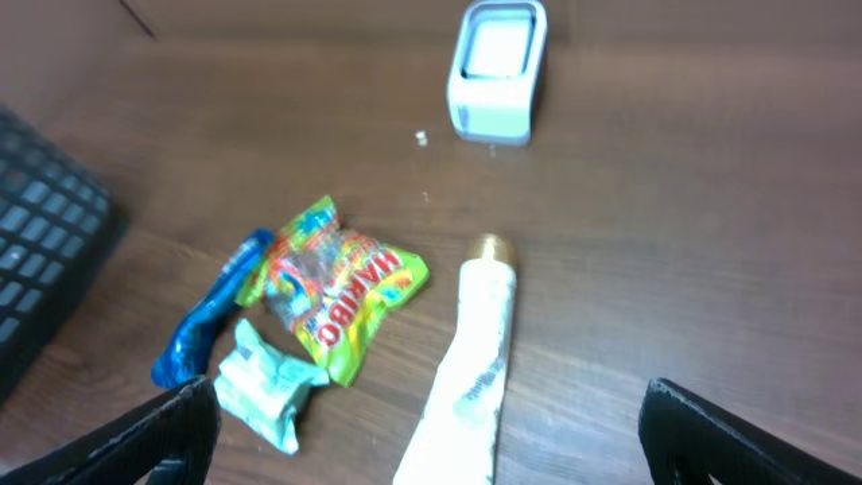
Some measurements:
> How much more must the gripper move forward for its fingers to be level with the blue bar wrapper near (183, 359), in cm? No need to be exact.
26
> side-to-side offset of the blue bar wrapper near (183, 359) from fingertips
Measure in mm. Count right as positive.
-238
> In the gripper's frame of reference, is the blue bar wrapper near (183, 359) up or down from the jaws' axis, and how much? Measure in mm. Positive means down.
208
